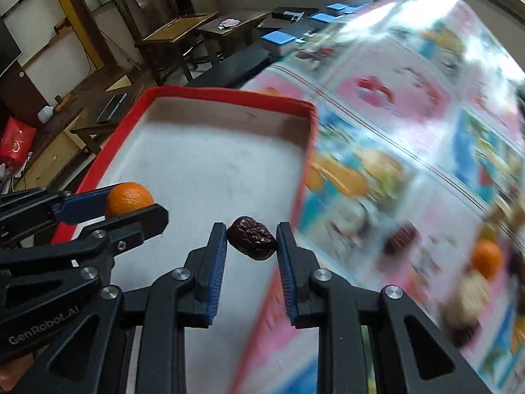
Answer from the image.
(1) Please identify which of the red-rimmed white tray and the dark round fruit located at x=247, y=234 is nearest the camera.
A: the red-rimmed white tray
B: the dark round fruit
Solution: B
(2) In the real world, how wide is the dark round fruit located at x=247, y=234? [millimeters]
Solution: 18mm
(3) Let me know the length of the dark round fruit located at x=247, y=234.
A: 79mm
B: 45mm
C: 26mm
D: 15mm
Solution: C
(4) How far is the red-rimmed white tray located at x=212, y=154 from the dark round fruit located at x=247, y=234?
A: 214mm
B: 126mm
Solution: B
